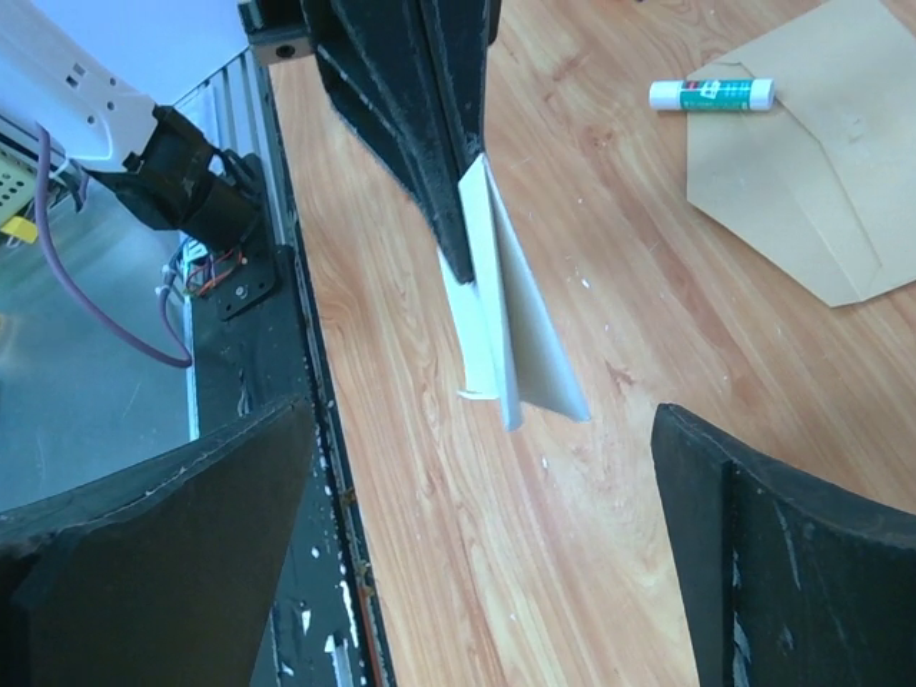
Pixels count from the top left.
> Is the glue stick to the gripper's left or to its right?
right
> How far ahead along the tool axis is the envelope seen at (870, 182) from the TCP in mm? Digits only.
223
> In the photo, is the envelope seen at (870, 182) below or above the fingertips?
above
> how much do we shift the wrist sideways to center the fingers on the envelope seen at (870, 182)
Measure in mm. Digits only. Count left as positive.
-223
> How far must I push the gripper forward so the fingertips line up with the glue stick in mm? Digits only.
314
